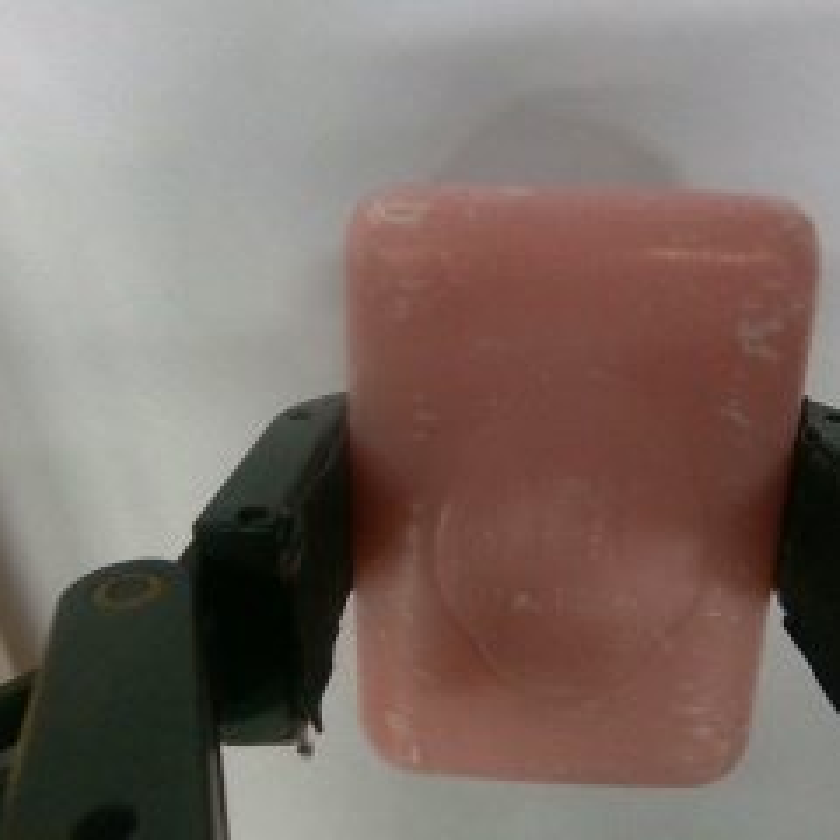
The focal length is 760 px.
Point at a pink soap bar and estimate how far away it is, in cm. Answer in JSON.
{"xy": [582, 323], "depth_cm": 7.3}
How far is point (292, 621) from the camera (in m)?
0.068
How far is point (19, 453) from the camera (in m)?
0.119
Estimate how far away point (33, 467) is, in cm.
12.0
